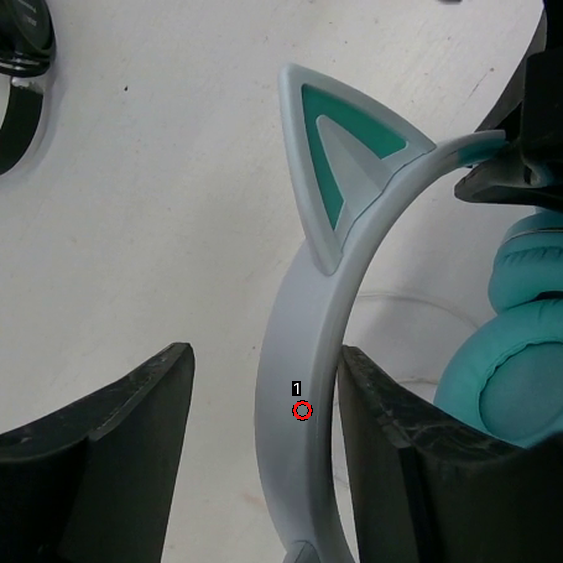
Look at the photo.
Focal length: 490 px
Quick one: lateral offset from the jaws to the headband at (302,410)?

right by 1.1 cm

